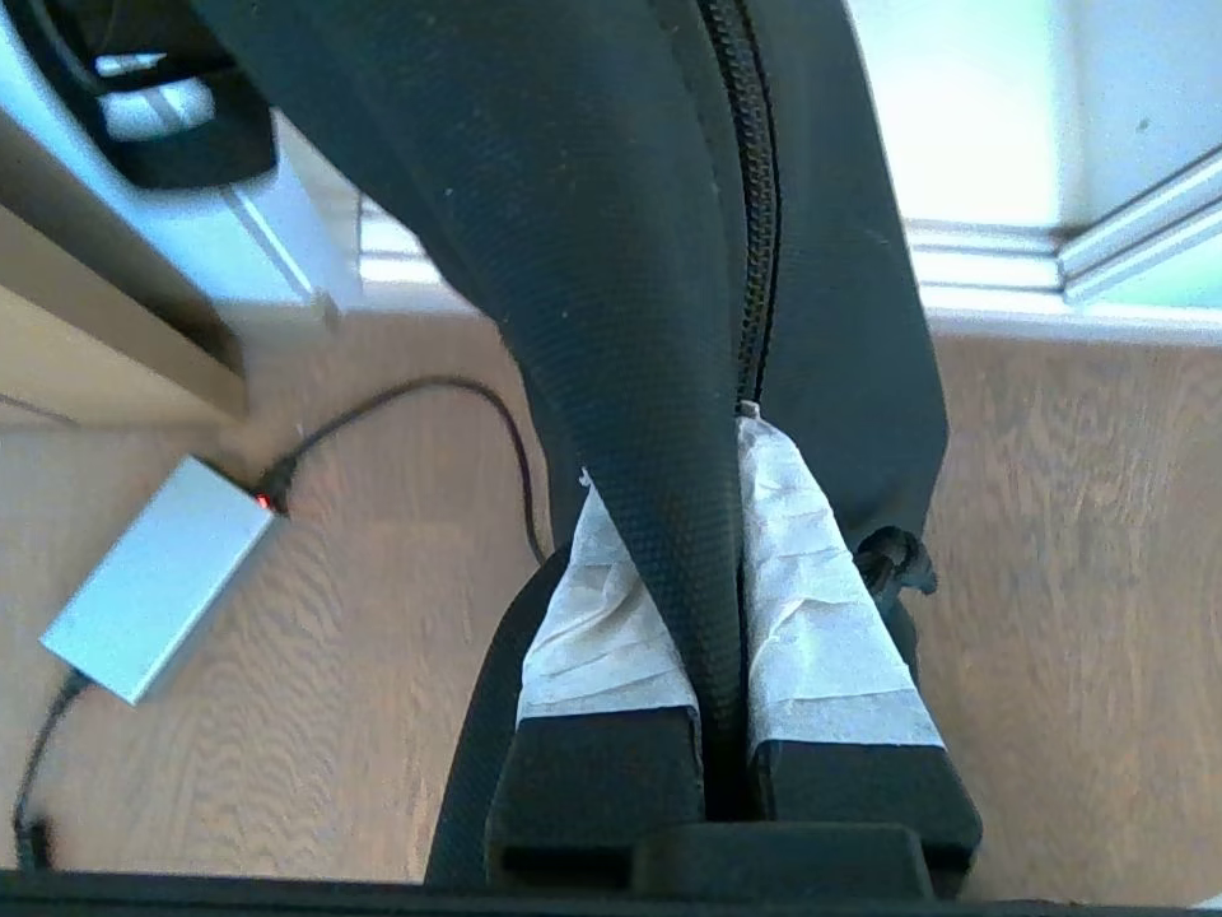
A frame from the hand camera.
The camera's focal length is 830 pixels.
The distance from the camera to the grey power brick @ 157,581 comes out to 76.4 cm.
The physical width of the grey power brick @ 157,581 comes out to 10.7 cm.
Physically, the grey power brick @ 157,581 is about 21.8 cm in length.
